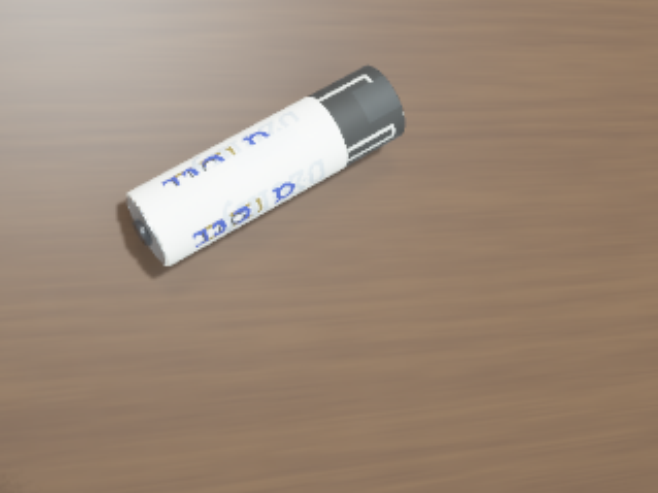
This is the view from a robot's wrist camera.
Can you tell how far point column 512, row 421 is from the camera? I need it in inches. Roughly 8.2 in
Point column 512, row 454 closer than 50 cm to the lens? Yep
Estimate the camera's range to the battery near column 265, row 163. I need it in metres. Roughly 0.171 m
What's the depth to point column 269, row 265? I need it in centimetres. Roughly 18.7 cm
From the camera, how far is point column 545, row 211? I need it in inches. Roughly 8.2 in
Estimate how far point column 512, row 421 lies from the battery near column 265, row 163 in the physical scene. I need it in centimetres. Roughly 7.9 cm
